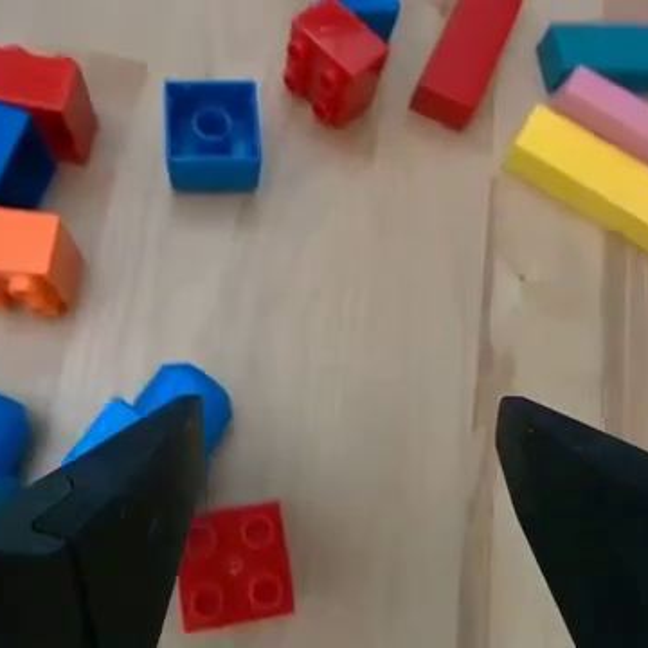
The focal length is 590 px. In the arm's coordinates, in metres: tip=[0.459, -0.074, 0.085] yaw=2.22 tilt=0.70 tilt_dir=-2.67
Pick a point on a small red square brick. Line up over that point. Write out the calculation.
Small red square brick: pixel (238, 566)
Where the gripper would land: (289, 476)
Gap right in the image ≈ -0.016 m
Gap up in the image ≈ -0.027 m
Image right, in the arm's axes = (cos(yaw), sin(yaw)) = (cos(2.22), sin(2.22)) = (-0.605, 0.797)
Image up, in the arm's axes = (-sin(yaw), cos(yaw)) = (-0.797, -0.605)
Move = gap right · image right + gap up · image up = -0.016 · (-0.605, 0.797) + (-0.027) · (-0.797, -0.605) = (0.031, 0.004) m
Goal = tip + move = (0.459, -0.074) + (0.031, 0.004) = (0.490, -0.070) m
Distance to move = √(0.031² + 0.004²) = 0.031 m
Lined up before the move (within 0.02 m)? 0.031 ≥ 0.02, so no
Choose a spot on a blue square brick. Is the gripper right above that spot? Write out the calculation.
Blue square brick: pixel (211, 134)
Where the gripper would land: (289, 476)
Gap right in the image ≈ -0.032 m
Gap up in the image ≈ 0.117 m
Image right, in the arm's axes = (cos(yaw), sin(yaw)) = (cos(2.22), sin(2.22)) = (-0.605, 0.797)
Image up, in the arm's axes = (-sin(yaw), cos(yaw)) = (-0.797, -0.605)
Move = gap right · image right + gap up · image up = -0.032 · (-0.605, 0.797) + 0.117 · (-0.797, -0.605) = (-0.074, -0.096) m
Goal = tip + move = (0.459, -0.074) + (-0.074, -0.096) = (0.385, -0.170) m
Distance to move = √((-0.074)² + (-0.096)²) = 0.121 m
Lined up (within 0.02 m)? 0.121 ≥ 0.02, so no
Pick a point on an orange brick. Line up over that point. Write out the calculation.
Orange brick: pixel (11, 258)
Where the gripper would land: (289, 476)
Gap right in the image ≈ -0.086 m
Gap up in the image ≈ 0.057 m
Image right, in the arm's axes = (cos(yaw), sin(yaw)) = (cos(2.22), sin(2.22)) = (-0.605, 0.797)
Image up, in the arm's axes = (-sin(yaw), cos(yaw)) = (-0.797, -0.605)
Move = gap right · image right + gap up · image up = -0.086 · (-0.605, 0.797) + 0.057 · (-0.797, -0.605) = (0.007, -0.103) m
Goal = tip + move = (0.459, -0.074) + (0.007, -0.103) = (0.466, -0.177) m
Distance to move = √(0.007² + (-0.103)²) = 0.103 m
Lined up before the move (within 0.02 m)? 0.103 ≥ 0.02, so no
